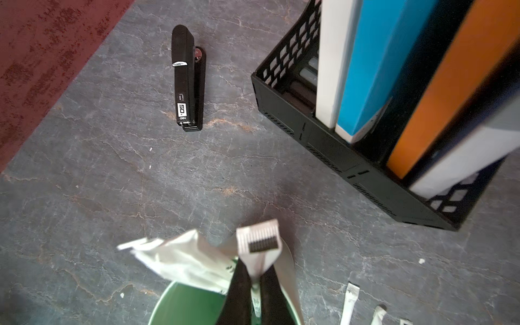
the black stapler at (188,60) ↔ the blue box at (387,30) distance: 271 mm
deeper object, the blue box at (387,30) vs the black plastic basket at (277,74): the black plastic basket
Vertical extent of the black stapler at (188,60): 60 mm
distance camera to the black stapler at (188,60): 284 mm
